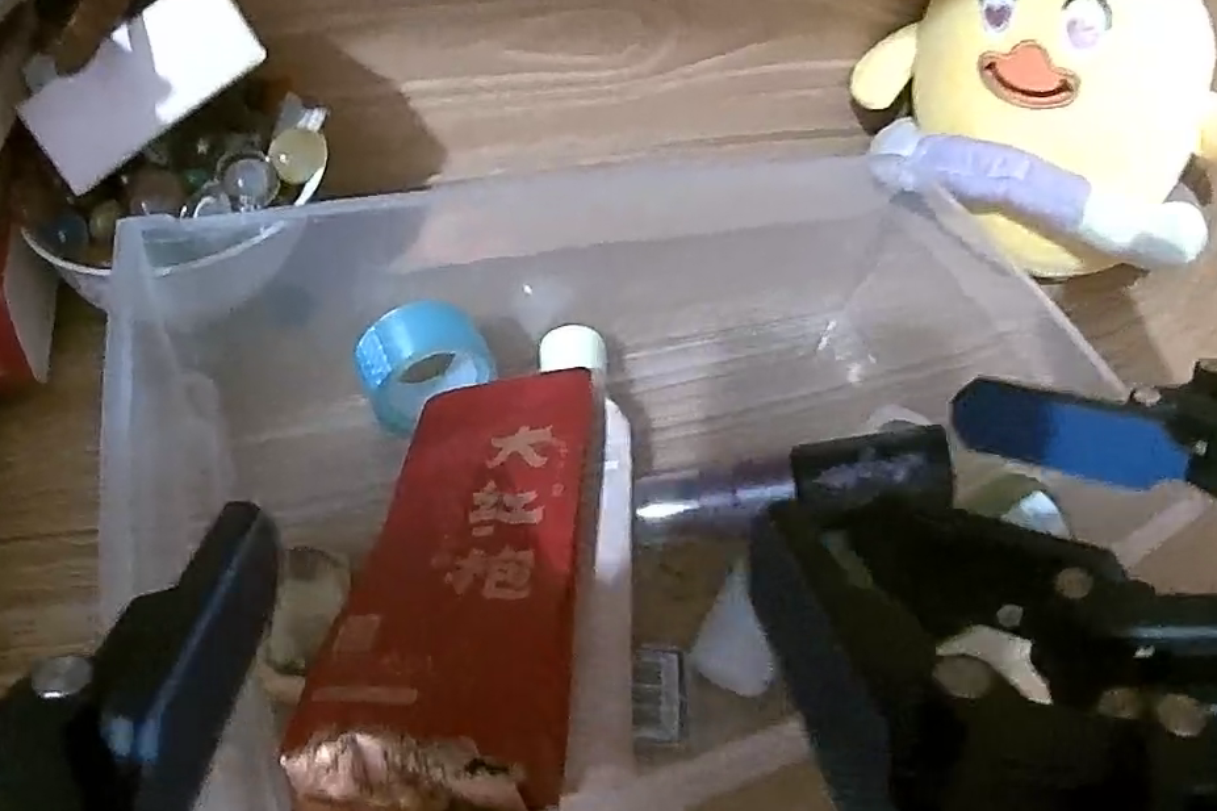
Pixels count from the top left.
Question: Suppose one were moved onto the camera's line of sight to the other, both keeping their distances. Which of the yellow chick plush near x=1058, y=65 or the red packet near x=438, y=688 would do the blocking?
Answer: the red packet

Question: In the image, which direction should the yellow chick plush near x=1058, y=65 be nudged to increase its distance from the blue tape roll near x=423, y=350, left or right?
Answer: right

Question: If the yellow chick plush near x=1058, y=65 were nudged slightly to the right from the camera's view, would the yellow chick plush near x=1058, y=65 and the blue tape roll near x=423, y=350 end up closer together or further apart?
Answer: further apart

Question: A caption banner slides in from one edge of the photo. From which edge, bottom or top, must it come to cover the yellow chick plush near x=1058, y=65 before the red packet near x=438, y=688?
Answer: top

